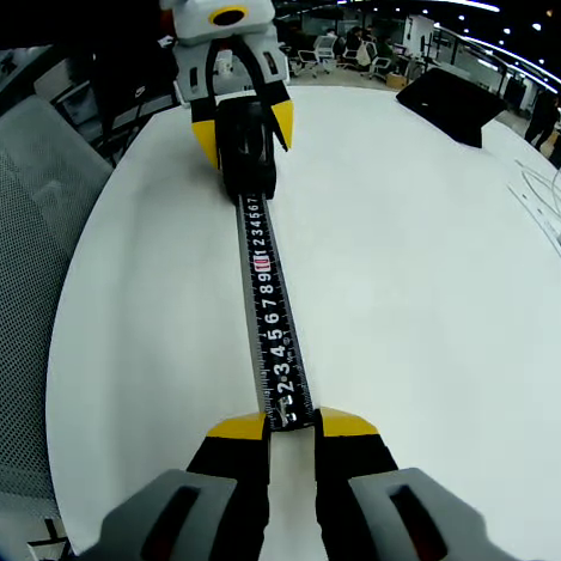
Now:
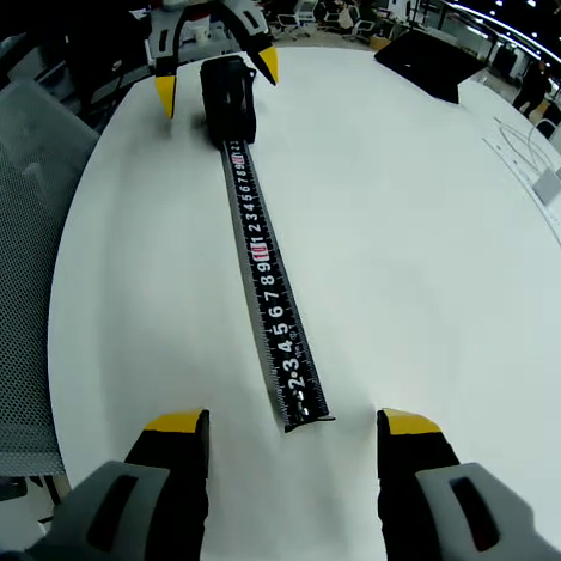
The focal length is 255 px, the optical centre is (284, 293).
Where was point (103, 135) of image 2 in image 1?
[119, 163]
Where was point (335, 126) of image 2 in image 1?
[356, 173]
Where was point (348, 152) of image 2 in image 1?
[369, 203]
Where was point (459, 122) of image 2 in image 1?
[481, 166]
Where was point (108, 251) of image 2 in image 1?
[112, 294]
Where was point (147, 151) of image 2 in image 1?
[161, 187]
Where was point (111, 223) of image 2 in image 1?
[118, 263]
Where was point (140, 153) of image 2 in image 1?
[153, 189]
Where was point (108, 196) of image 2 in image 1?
[117, 233]
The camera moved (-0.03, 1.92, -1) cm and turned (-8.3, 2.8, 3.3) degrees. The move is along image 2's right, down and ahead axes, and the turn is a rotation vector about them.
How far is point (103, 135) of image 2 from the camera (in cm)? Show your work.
Same point in image 1: (119, 163)
Lens distortion: too large to triangulate
Depth by eye ≈ 25.4 cm
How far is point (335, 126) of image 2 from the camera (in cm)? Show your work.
Same point in image 1: (356, 173)
Lens distortion: too large to triangulate
Depth by eye ≈ 22.8 cm
